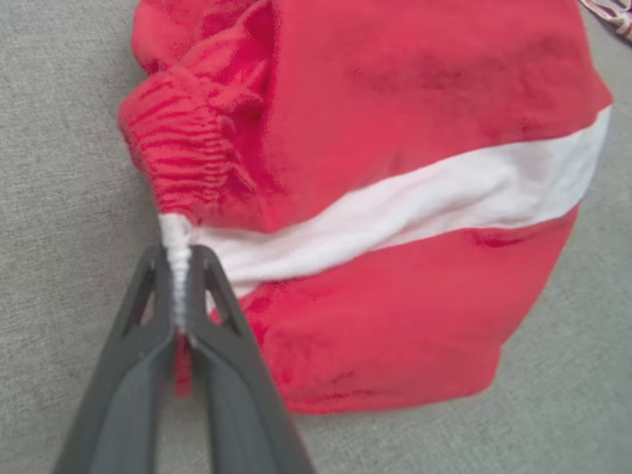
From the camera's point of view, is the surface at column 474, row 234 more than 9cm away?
Yep
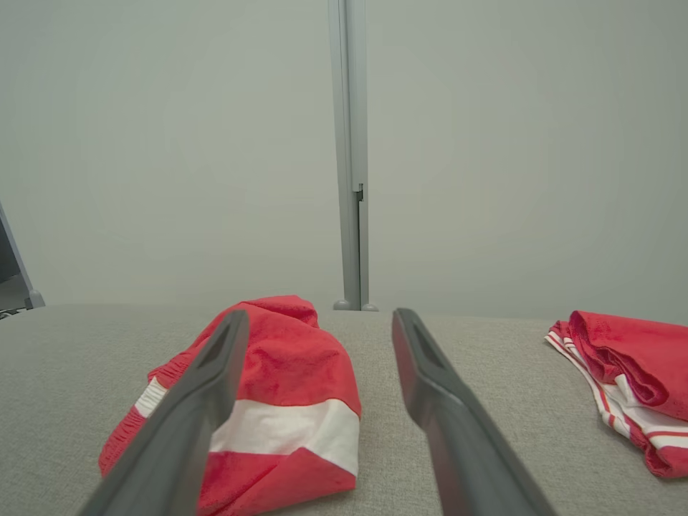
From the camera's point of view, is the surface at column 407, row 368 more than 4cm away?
Yep
